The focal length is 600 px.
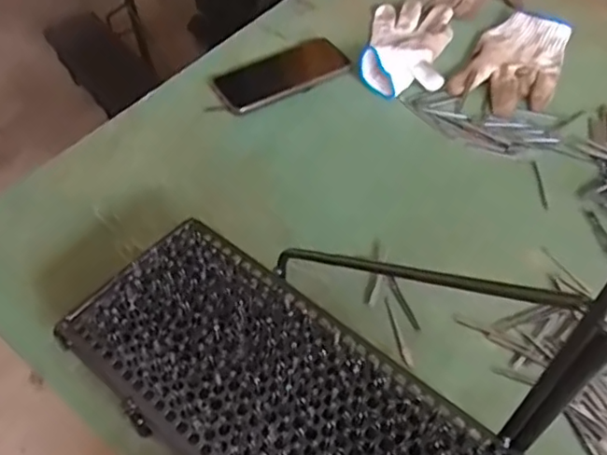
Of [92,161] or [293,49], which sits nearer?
[92,161]

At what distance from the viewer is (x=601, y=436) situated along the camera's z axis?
0.46 m

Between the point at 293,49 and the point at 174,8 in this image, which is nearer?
the point at 293,49

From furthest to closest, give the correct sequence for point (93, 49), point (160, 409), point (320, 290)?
point (93, 49) → point (320, 290) → point (160, 409)

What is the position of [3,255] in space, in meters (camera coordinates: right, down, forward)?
(-0.304, 0.028, 0.604)

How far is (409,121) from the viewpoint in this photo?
2.245ft

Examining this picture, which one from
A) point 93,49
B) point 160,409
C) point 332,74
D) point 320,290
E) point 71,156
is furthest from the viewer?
point 93,49

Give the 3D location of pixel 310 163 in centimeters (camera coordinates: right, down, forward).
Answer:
(0.8, -6.9, 64.7)

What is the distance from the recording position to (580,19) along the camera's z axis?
31.34 inches

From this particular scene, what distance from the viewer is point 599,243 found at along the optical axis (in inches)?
22.48

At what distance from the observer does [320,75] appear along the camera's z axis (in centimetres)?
73.0

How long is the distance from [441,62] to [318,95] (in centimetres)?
17.7

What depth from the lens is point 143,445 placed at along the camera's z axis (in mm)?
467

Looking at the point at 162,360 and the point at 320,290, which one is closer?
the point at 162,360

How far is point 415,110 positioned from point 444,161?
0.10 metres

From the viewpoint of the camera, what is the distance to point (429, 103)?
27.77 inches

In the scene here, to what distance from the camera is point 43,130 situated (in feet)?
5.43

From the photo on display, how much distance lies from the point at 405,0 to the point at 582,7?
24.0 cm

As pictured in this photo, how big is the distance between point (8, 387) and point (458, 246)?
0.99 meters

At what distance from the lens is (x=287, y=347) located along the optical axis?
16.87 inches

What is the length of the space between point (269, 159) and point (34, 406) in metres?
0.81

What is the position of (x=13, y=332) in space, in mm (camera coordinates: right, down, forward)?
(-273, 99, 561)

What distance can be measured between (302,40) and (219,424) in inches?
21.08
